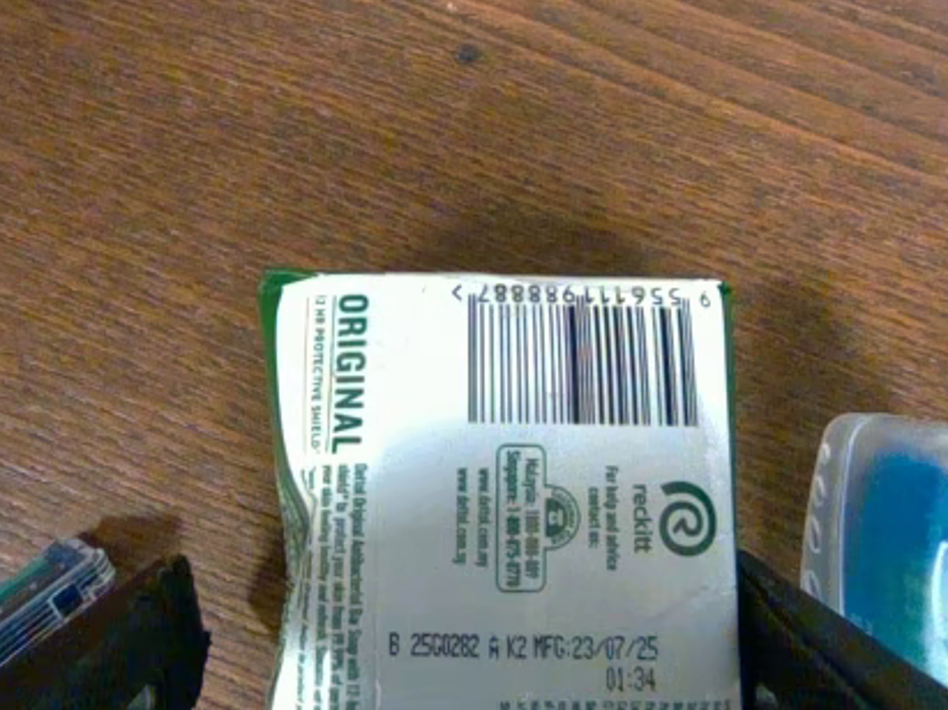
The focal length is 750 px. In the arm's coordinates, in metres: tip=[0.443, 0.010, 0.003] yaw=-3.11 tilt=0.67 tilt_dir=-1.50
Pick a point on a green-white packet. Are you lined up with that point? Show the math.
Green-white packet: pixel (501, 406)
Going straight down, the gripper lands at: (453, 593)
Offset right in the picture: about 0.006 m
Offset up in the picture: about 0.023 m
Picture right, in the arm's axes = (cos(yaw), sin(yaw)) = (cos(-3.11), sin(-3.11)) = (-1.000, -0.032)
Picture up, in the arm's axes = (-sin(yaw), cos(yaw)) = (0.032, -1.000)
Move = offset right * picture right + offset up * picture up = 0.006 * (-1.000, -0.032) + 0.023 * (0.032, -1.000) = (-0.005, -0.023) m
Target = tip + move = (0.443, 0.010) + (-0.005, -0.023) = (0.438, -0.013) m
Distance to move = sqrt((-0.005)^2 + (-0.023)^2) = 0.024 m
Lined up (within 0.02 m)? 0.024 >= 0.02, so no
